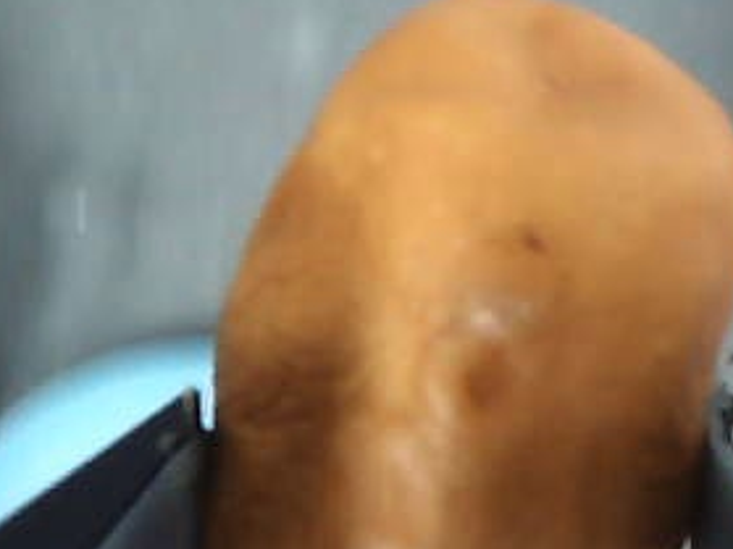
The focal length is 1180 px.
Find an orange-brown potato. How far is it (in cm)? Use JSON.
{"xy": [476, 313], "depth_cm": 10.4}
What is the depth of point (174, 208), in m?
0.466
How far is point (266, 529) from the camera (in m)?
0.115
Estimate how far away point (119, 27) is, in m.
0.486
